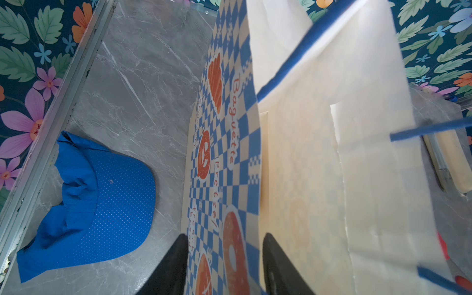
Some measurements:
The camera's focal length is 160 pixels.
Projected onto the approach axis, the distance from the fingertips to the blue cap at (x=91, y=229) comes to 11.3 centimetres.
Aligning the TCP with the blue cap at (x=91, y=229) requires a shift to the left.
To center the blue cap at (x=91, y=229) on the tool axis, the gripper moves 20.3 centimetres to the left and 12.6 centimetres down.
